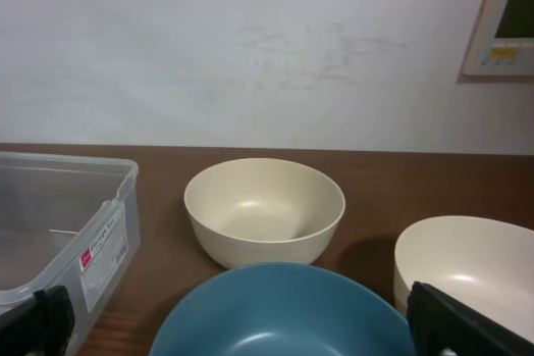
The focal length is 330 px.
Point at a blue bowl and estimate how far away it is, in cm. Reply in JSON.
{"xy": [278, 314], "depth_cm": 26.4}
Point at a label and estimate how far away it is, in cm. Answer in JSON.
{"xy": [102, 258], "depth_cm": 28.0}
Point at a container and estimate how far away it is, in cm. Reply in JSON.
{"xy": [34, 212], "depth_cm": 38.9}
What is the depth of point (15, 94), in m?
0.614
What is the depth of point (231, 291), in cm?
25.2
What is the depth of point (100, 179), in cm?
35.0
